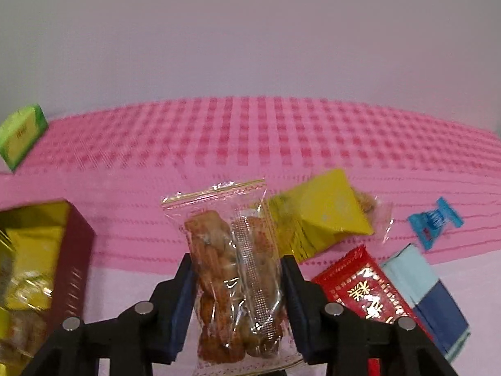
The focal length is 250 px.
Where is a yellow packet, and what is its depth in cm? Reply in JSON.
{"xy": [318, 212], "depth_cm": 20.4}
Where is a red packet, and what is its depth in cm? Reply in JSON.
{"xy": [355, 282], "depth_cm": 17.4}
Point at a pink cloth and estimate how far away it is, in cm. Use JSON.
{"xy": [114, 163], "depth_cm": 30.8}
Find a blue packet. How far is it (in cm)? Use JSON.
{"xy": [429, 223], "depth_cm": 20.4}
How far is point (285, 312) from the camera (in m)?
0.100
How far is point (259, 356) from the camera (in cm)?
9.1
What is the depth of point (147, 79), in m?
0.378
